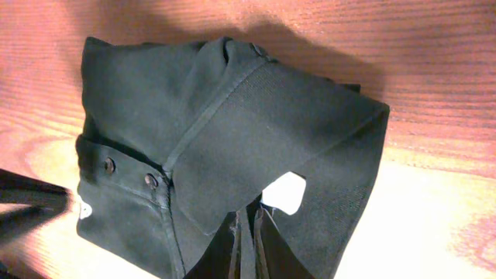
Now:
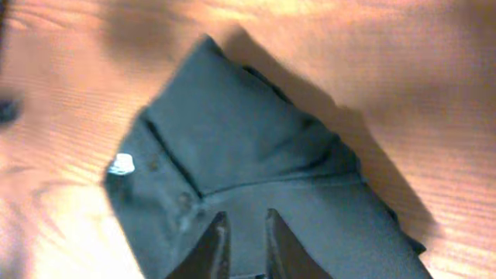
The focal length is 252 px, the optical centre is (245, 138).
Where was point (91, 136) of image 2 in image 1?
[64, 87]
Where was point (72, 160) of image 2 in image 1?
[49, 115]
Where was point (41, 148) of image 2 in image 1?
[16, 108]
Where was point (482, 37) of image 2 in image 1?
out of view
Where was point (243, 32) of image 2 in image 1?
out of view
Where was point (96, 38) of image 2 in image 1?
out of view
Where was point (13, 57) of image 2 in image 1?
out of view
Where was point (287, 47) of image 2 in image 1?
out of view
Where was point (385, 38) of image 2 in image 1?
out of view
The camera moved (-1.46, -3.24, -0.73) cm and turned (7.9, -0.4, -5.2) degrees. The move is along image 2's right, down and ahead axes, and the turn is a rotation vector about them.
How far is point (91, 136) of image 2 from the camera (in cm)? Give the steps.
Same point in image 1: (64, 87)
Lens distortion: small
Without the rotation = (64, 87) rotated by (-7.9, 0.4, 5.2) degrees = (74, 107)
Shift in y = 107 - 136 = -29 px
Pixels from centre = 107 - 138 = -31 px
Depth = (focal length × move down - pixels from centre × move ahead) / shift = (252 × (-3.24) - (-31) × (-0.73)) / (-29) = (-816.48 - 22.63) / (-29) = -839.11 / (-29) = 28.9 cm
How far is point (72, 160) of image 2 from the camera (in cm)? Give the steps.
Same point in image 1: (49, 115)
Lens distortion: small
Without the rotation = (49, 115) rotated by (-7.9, 0.4, 5.2) degrees = (55, 132)
Shift in y = 132 - 160 = -28 px
Pixels from centre = 132 - 138 = -6 px
Depth = (focal length × move down - pixels from centre × move ahead) / shift = (252 × (-3.24) - (-6) × (-0.73)) / (-28) = (-816.48 - 4.38) / (-28) = -820.86 / (-28) = 29.3 cm
